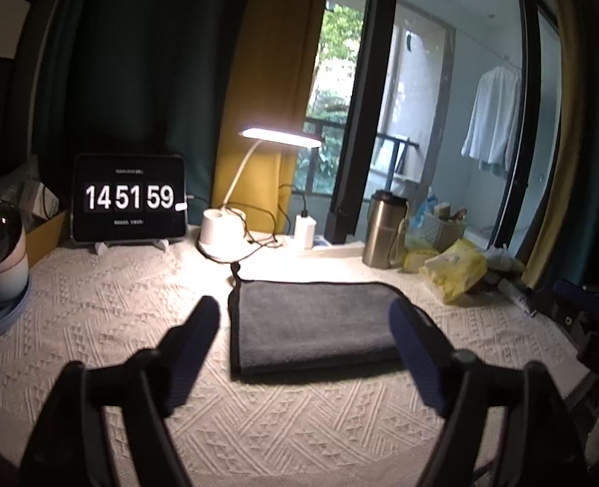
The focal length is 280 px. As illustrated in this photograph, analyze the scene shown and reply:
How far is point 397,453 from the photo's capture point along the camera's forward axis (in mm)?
198

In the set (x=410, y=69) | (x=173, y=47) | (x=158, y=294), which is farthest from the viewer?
(x=410, y=69)

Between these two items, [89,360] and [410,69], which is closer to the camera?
[89,360]

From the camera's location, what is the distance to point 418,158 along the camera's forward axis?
2.299 meters

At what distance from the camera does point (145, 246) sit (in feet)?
1.609

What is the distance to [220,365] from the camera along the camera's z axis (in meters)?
0.282

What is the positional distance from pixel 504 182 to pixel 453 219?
1.767 m

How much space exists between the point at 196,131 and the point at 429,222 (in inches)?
24.08

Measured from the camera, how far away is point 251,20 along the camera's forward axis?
0.400 meters

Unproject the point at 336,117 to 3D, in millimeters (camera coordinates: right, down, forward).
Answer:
(320, -1078, 2163)

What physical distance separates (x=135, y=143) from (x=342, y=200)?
55.8cm

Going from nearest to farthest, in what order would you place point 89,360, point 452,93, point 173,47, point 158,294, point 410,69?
point 89,360 → point 158,294 → point 173,47 → point 452,93 → point 410,69

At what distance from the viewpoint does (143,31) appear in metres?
0.367

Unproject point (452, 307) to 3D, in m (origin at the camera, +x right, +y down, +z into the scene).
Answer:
(0.297, 0.128, 0.467)

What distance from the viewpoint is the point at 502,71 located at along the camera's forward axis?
4.260ft

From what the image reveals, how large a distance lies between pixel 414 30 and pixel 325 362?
2.950 m

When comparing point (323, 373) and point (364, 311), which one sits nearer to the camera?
point (323, 373)

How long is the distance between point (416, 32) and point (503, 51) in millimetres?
962

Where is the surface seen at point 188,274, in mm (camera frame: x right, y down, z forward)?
(-188, 54, 437)

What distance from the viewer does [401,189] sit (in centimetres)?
233.4

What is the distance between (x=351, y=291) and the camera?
47.1 centimetres

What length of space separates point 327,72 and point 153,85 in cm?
210.8
